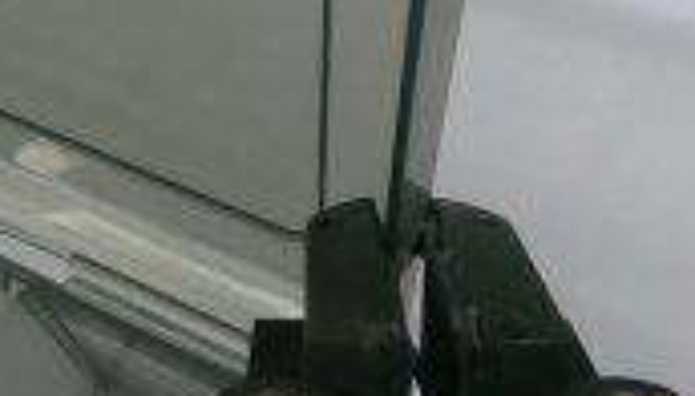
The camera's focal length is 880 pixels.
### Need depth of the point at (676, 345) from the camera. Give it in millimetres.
157 mm

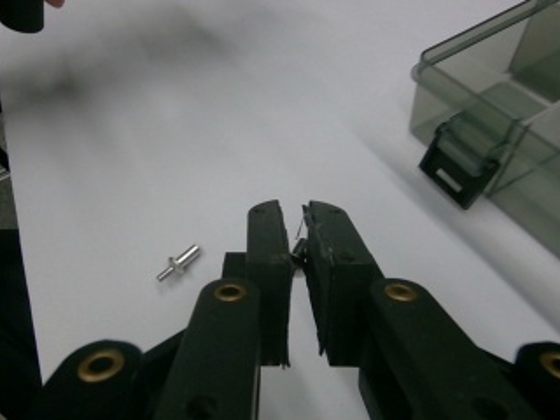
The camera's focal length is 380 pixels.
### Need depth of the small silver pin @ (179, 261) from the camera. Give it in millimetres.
155 mm

